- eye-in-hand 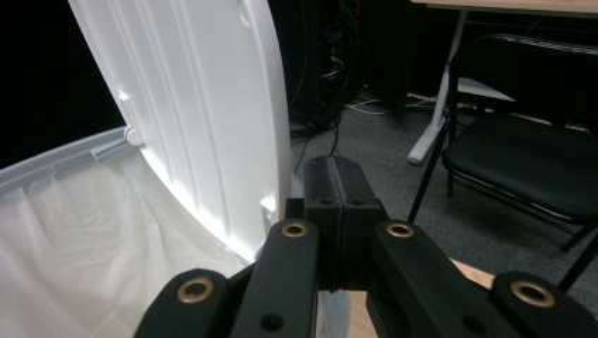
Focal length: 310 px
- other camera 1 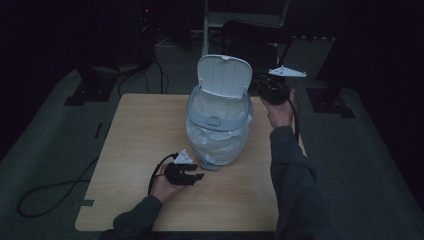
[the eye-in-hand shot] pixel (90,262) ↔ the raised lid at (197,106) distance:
21 centimetres
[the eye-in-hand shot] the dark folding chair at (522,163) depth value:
81 centimetres
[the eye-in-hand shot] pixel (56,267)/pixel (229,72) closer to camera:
Pixel (229,72)
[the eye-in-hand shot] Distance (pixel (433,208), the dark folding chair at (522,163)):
51 centimetres
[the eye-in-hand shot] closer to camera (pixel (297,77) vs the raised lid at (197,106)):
The raised lid at (197,106)
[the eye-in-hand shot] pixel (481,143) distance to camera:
89 centimetres
